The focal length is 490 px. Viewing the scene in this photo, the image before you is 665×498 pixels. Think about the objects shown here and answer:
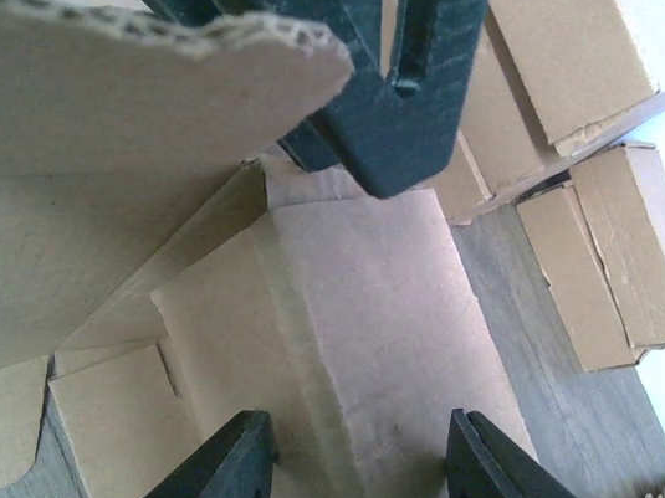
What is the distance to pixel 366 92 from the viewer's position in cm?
6.3

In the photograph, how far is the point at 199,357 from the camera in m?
0.106

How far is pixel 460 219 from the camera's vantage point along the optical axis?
0.389 metres

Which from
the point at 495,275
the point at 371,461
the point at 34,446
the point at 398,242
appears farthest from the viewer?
the point at 495,275

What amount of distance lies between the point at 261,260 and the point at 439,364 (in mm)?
44

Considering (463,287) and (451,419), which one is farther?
(463,287)

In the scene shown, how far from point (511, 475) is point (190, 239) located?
0.069 meters

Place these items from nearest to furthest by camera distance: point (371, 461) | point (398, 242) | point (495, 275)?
point (371, 461) < point (398, 242) < point (495, 275)

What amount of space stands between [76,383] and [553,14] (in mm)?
308

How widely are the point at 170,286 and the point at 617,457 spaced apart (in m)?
0.508

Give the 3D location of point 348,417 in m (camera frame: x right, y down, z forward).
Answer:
(0.003, 0.029, 0.081)

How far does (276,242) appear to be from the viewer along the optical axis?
0.273ft

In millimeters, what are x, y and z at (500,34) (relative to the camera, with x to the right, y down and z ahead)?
(106, -135, 304)

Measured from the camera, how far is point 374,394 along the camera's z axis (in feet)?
0.284

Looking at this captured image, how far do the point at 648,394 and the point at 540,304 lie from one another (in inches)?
9.54

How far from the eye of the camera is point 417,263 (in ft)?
0.348

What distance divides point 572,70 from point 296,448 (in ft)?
0.873

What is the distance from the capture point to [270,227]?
8.3 centimetres

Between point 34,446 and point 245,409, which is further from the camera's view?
point 34,446

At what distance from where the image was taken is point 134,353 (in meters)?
0.234

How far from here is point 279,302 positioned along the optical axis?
0.275 ft

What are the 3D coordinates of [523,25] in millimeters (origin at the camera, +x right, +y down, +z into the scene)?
(111, -130, 280)

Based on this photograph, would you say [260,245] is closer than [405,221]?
Yes
